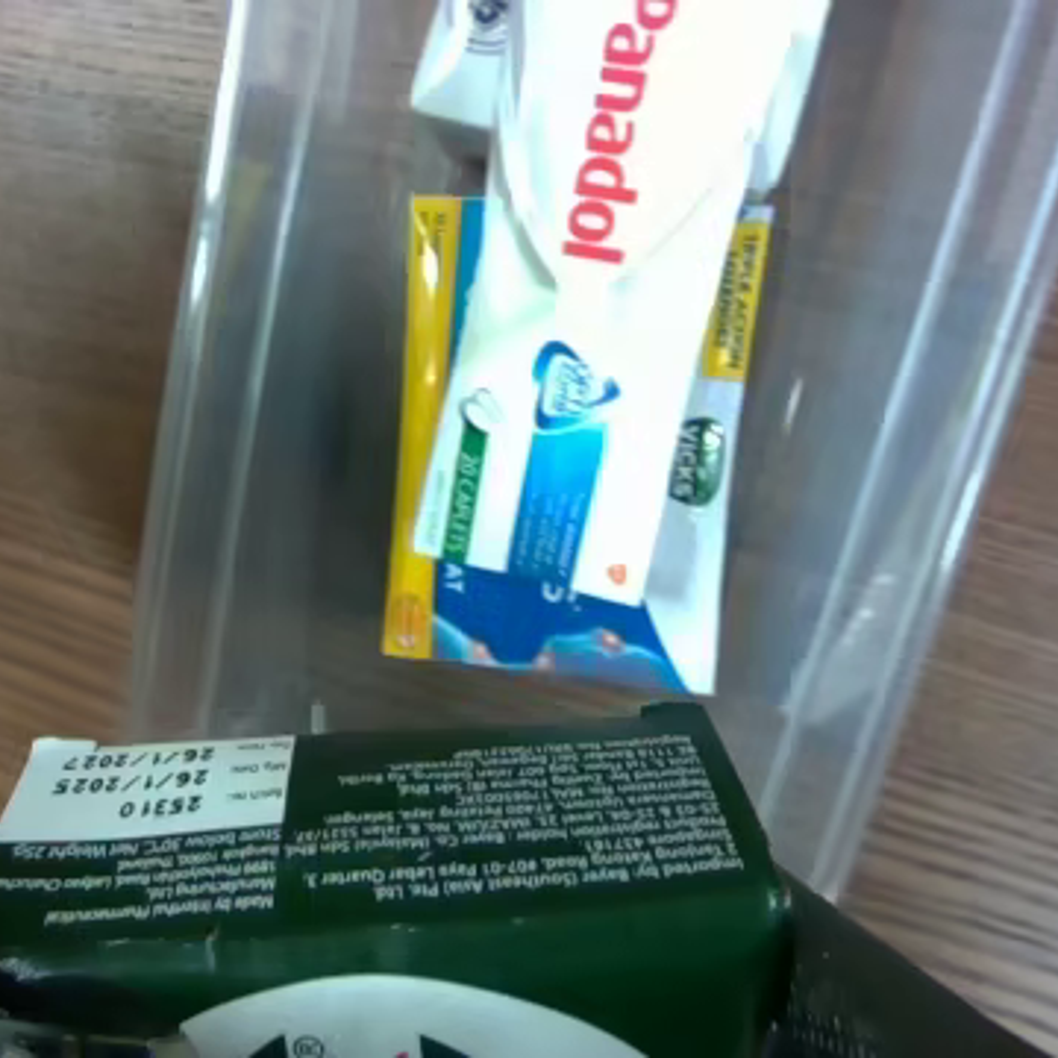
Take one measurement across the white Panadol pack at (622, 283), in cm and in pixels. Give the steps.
Physical size ≈ 4.5 cm
Opposite edges: (484, 248), (709, 305)
Size in the image = sqrt((709 - 484)^2 + (305 - 248)^2) = 232 px
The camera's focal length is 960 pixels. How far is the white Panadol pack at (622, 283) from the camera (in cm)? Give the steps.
Distance from the camera = focal length * physical size / size in the image = 960 * 4.5 / 232 = 18.6 cm
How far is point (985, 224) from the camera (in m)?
0.227
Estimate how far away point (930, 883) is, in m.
0.255
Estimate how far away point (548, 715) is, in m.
0.270
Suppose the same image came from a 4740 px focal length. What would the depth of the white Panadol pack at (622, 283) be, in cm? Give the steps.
Distance from the camera = focal length * physical size / size in the image = 4740 * 4.5 / 232 = 91.9 cm
